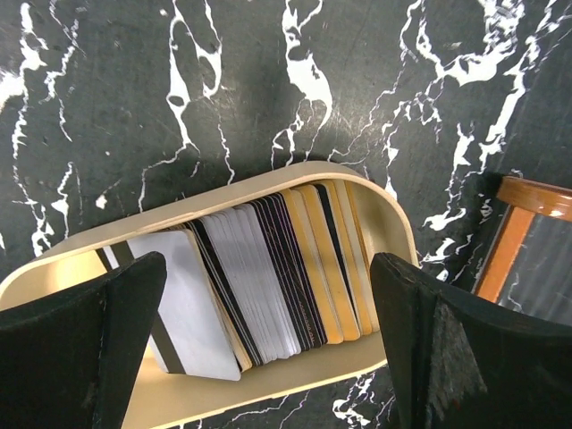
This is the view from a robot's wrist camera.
How much do the fingers need to go left or right to get in line with the tan oval tray at (165, 401)? Round it.
Answer: left: 0.06 meters
